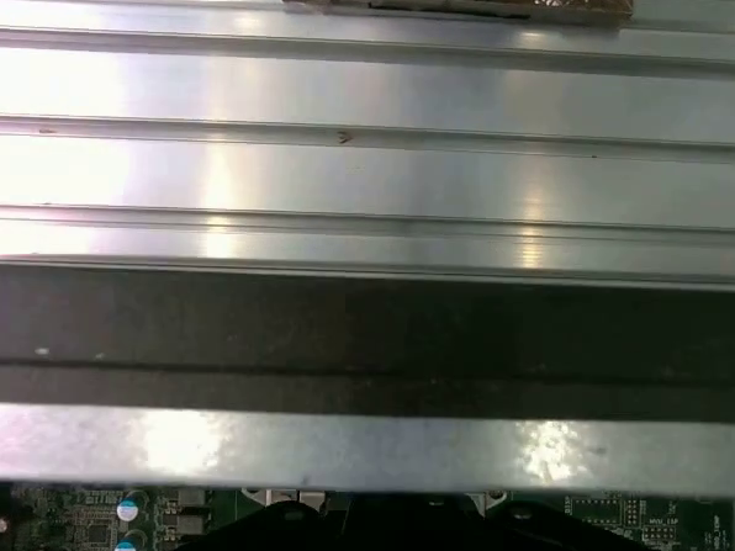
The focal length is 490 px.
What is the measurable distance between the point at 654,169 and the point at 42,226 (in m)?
0.282

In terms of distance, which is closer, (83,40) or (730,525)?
(730,525)

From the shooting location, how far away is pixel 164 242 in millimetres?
220

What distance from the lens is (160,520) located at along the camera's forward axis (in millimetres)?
183

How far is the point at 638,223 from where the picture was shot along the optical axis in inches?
8.91

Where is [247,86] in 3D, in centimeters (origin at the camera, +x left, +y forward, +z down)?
(5.5, 22.2, -8.6)

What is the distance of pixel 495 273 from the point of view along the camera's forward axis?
0.742 feet

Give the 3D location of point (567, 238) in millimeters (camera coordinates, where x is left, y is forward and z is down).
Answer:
(-93, 227, -17)

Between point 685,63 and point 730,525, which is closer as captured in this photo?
point 730,525

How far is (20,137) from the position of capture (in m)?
0.217

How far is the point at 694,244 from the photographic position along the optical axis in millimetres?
229

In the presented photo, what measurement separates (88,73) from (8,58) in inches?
1.43

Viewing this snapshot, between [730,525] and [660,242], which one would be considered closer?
[730,525]

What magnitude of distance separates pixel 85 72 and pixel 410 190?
15.6 cm

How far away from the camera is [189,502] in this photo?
18.2cm

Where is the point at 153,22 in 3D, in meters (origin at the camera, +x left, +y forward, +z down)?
(0.097, 0.220, -0.115)

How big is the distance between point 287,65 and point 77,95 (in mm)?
96

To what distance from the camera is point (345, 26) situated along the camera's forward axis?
0.734 feet

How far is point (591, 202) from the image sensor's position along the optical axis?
8.92 inches

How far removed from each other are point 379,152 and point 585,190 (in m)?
0.097

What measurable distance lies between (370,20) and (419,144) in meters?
0.061
